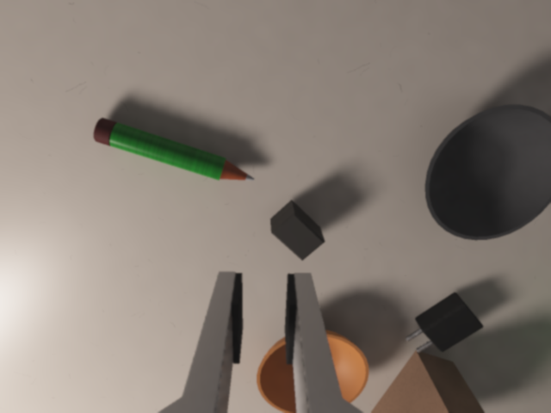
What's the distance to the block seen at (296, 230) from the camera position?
27.1 centimeters

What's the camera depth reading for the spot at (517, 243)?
31.6 centimeters

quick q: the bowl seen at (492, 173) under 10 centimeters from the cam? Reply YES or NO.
NO

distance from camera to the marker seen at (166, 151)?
25.4 centimeters

